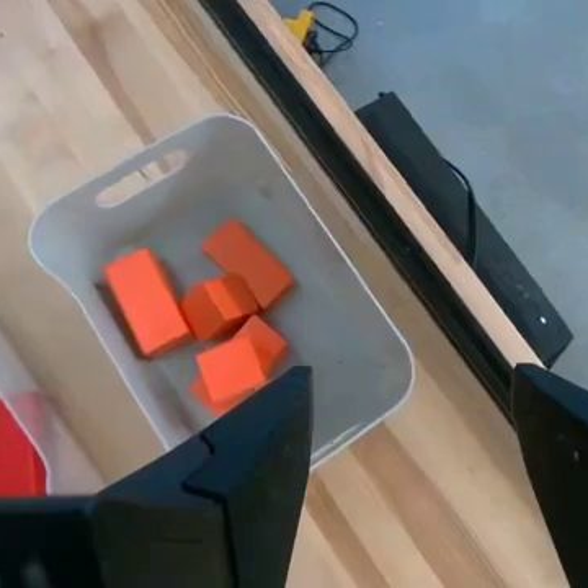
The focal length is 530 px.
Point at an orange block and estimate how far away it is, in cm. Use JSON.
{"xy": [234, 247], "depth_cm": 35.0}
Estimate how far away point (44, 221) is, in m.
0.285
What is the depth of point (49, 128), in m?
0.375
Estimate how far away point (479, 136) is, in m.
1.380
